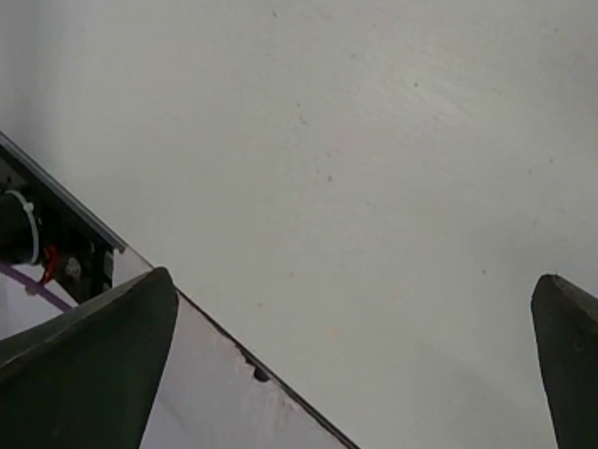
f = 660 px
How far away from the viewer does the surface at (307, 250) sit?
Around 356 mm.
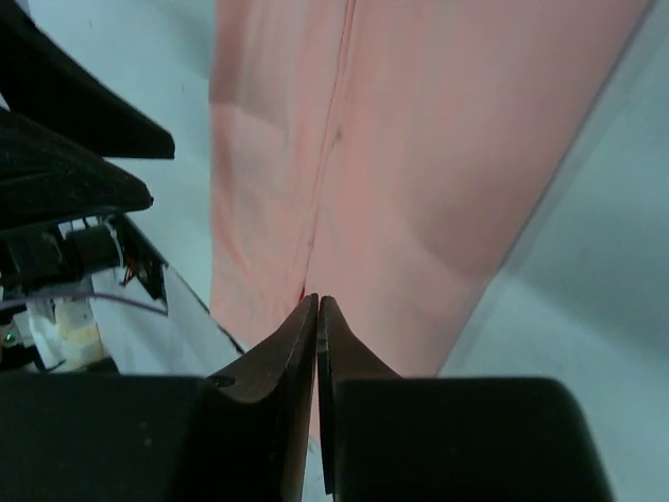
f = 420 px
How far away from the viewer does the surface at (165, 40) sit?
Around 322 mm.
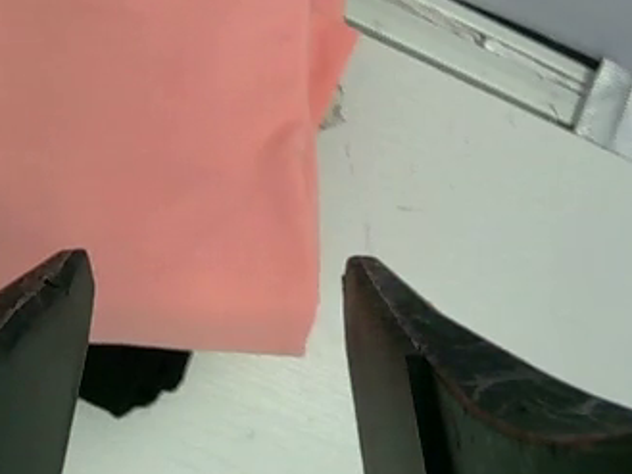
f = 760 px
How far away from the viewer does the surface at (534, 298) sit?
Around 429 mm.
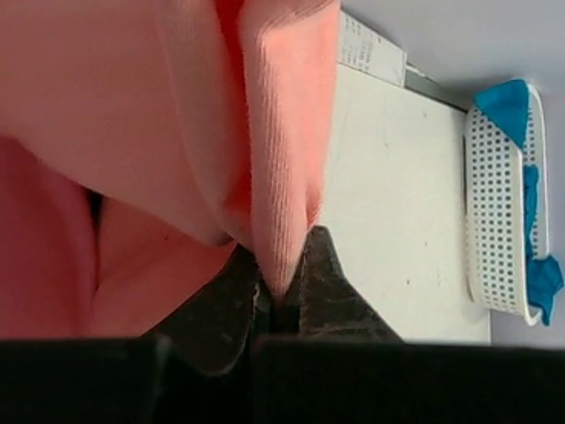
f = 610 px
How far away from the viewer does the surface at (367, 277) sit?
Around 585 mm.
